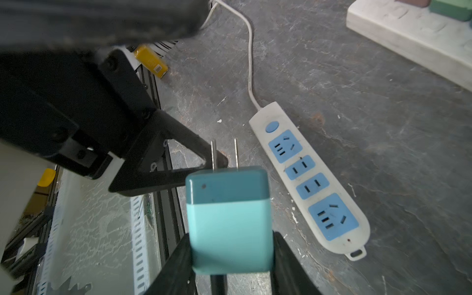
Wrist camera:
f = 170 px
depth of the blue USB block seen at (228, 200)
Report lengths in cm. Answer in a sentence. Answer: The distance between the lens and the blue USB block seen at (228, 200) is 7.6 cm.
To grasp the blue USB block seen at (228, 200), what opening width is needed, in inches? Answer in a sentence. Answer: A gripper closing on the blue USB block seen at (228, 200) needs an opening of about 1.5 in.
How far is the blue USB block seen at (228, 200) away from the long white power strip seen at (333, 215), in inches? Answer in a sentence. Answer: In the real scene, the blue USB block seen at (228, 200) and the long white power strip seen at (333, 215) are separated by 5.8 in, point to point.
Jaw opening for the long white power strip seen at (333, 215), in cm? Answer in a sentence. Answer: The long white power strip seen at (333, 215) measures 5.1 cm across.
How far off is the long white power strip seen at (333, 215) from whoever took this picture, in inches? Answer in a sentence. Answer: From where the picture was taken, the long white power strip seen at (333, 215) is about 6.7 in away.
